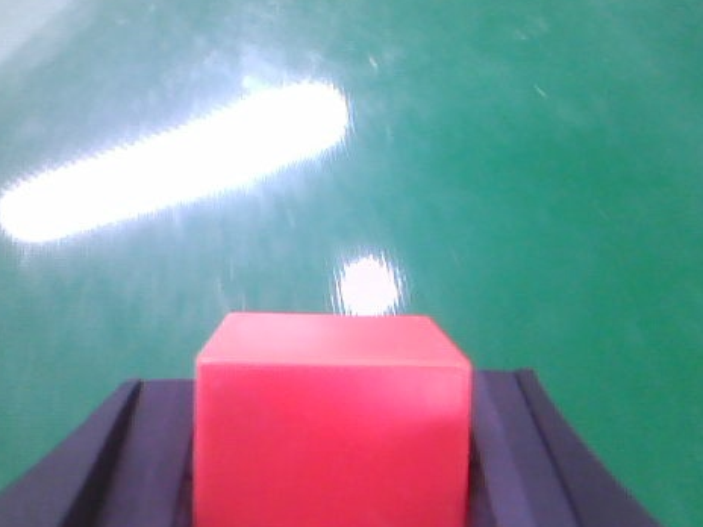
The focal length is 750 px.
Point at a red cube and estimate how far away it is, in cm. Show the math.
Position in the image: (334, 417)
Endpoints: (193, 468), (466, 474)
Span in the image = sqrt((466 - 193)^2 + (474 - 468)^2) = 273 px
True span ≈ 3.5 cm
Depth = focal length * true span / span in the image = 750 * 3.5 / 273 = 9.6 cm
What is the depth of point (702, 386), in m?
0.359
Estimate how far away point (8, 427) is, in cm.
35.5
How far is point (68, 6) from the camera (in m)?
0.475
